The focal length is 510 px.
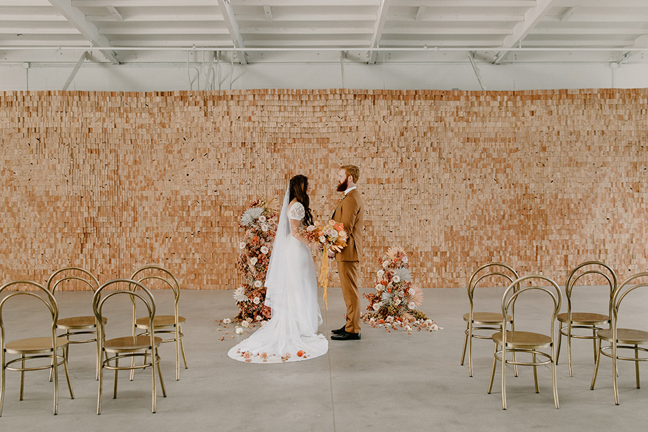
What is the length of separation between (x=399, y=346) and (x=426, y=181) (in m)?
4.86

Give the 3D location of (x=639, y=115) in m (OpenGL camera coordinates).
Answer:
(6.19, 1.97, -9.93)

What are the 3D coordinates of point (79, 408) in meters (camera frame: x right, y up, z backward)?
(-1.85, -1.46, -3.84)

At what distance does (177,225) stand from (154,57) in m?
3.63

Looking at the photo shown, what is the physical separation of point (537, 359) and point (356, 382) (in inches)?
75.2

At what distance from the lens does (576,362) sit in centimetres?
495

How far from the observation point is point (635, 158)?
32.6 feet

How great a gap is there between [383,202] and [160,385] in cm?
629

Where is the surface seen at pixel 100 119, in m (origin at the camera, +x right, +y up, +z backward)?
(-4.30, 1.87, -9.76)

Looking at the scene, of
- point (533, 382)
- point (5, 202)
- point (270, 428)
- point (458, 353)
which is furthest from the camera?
point (5, 202)

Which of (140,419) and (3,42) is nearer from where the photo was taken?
(140,419)

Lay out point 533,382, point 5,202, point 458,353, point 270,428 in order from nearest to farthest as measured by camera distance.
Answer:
point 270,428, point 533,382, point 458,353, point 5,202

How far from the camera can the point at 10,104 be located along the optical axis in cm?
972

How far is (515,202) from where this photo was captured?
9828mm

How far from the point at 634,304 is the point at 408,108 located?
510 centimetres

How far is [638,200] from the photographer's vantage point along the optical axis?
390 inches

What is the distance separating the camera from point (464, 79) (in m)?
10.6

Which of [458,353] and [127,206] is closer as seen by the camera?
[458,353]

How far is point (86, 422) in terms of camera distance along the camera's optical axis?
3.58m

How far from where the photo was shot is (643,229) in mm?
9891

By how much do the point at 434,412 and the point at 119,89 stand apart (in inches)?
374

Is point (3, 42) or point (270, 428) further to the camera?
point (3, 42)

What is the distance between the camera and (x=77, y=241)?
971 centimetres
